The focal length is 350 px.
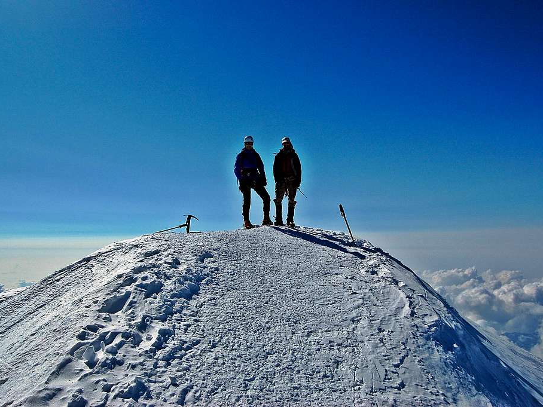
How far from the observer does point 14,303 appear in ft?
24.3

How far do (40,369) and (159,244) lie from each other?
12.6ft

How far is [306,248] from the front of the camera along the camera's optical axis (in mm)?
9476

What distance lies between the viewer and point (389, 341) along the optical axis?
570 cm

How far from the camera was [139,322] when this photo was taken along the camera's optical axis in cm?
517

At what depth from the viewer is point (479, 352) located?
642cm

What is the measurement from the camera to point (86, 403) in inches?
153

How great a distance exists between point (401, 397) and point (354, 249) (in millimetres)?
5235

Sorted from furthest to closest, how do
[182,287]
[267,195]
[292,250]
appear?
[267,195], [292,250], [182,287]

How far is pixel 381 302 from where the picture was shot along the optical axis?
685 cm

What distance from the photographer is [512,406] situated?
540cm

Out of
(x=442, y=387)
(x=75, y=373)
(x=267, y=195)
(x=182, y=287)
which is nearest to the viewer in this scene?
(x=75, y=373)

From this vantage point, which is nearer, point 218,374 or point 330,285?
point 218,374

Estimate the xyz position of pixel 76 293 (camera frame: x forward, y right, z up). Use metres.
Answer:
(6.53, -3.72, -1.73)

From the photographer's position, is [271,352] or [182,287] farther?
[182,287]

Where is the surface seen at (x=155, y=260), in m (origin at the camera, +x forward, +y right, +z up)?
(7.05, -2.39, -1.18)

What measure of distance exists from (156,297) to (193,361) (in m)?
1.59

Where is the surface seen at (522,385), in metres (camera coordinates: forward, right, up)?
(6.43, 4.61, -3.36)

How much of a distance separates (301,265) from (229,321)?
2976mm

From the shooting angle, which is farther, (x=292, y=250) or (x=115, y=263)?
(x=292, y=250)

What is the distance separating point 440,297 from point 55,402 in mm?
8221

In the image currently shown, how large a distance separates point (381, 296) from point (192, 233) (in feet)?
18.1

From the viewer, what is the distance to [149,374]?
4.34 meters
